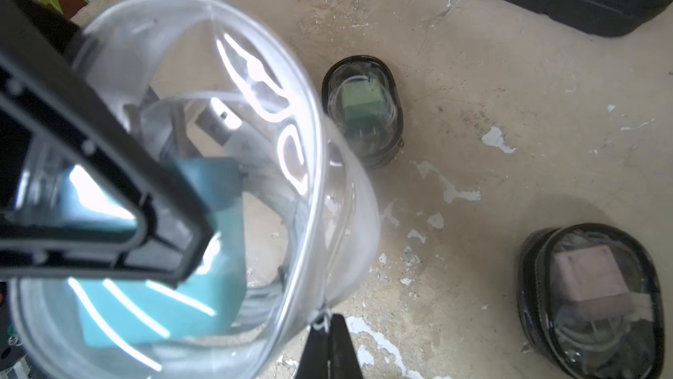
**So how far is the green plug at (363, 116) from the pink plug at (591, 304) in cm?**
The direct distance between the green plug at (363, 116) and the pink plug at (591, 304) works out to 21.6 cm.

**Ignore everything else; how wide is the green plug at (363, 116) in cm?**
To fit around the green plug at (363, 116), the fingers should spread 4.1 cm.

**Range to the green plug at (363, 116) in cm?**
In camera coordinates, the green plug at (363, 116) has a depth of 25.6 cm.

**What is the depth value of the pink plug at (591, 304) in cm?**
The pink plug at (591, 304) appears at a camera distance of 19.2 cm.

